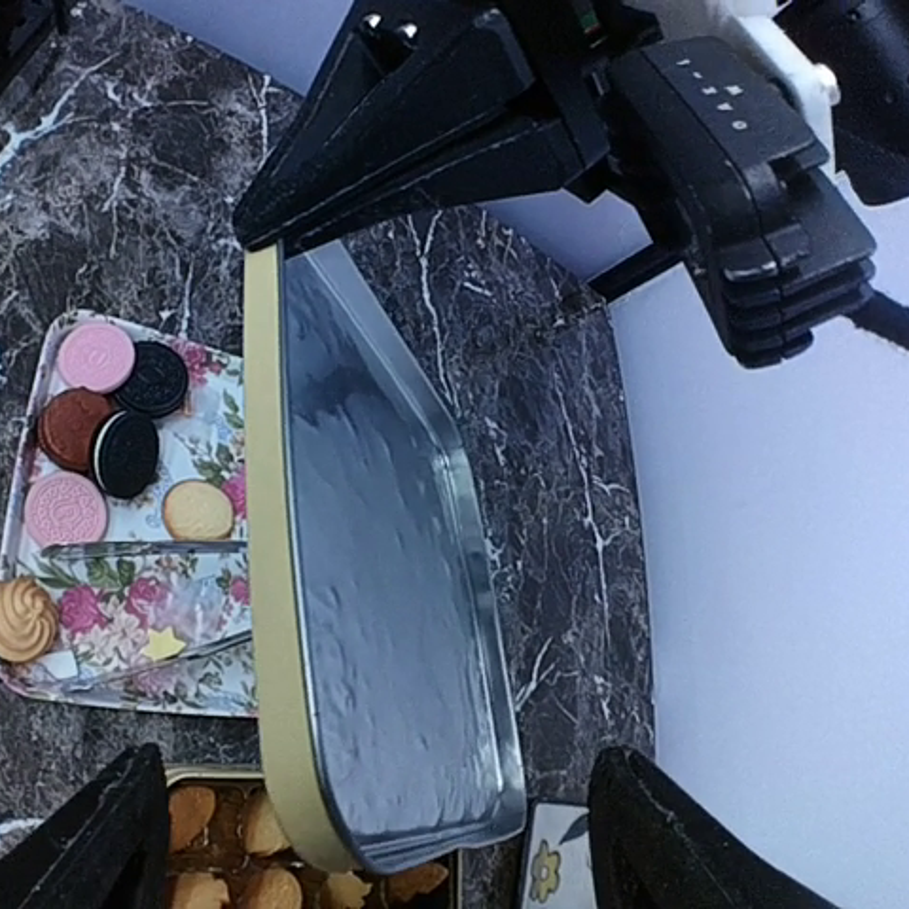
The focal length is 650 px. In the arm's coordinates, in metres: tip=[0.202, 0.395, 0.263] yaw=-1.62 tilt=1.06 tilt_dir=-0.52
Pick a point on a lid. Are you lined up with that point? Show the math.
Lid: pixel (377, 695)
Going straight down, the gripper lands at: (60, 737)
Error right in the image ≈ 0.021 m
Error up in the image ≈ 0.017 m
Image right, in the arm's axes = (cos(yaw), sin(yaw)) = (cos(-1.62), sin(-1.62)) = (-0.049, -0.999)
Image up, in the arm's axes = (-sin(yaw), cos(yaw)) = (0.999, -0.049)
Move = error right × image right + error up × image up = 0.021 × (-0.049, -0.999) + 0.017 × (0.999, -0.049) = (0.016, -0.022) m
Goal = tip + move = (0.202, 0.395) + (0.016, -0.022) = (0.218, 0.373) m
Distance to move = √(0.016² + (-0.022)²) = 0.027 m
Lined up (within 0.02 m)? 0.027 ≥ 0.02, so no
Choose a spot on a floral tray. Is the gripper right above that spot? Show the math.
Floral tray: pixel (116, 601)
Going straight down, the gripper lands at: (60, 737)
Error right in the image ≈ 0.021 m
Error up in the image ≈ 0.074 m
Image right, in the arm's axes = (cos(yaw), sin(yaw)) = (cos(-1.62), sin(-1.62)) = (-0.049, -0.999)
Image up, in the arm's axes = (-sin(yaw), cos(yaw)) = (0.999, -0.049)
Move = error right × image right + error up × image up = 0.021 × (-0.049, -0.999) + 0.074 × (0.999, -0.049) = (0.073, -0.025) m
Goal = tip + move = (0.202, 0.395) + (0.073, -0.025) = (0.275, 0.370) m
Distance to move = √(0.073² + (-0.025)²) = 0.077 m
Lined up (within 0.02 m)? 0.077 ≥ 0.02, so no
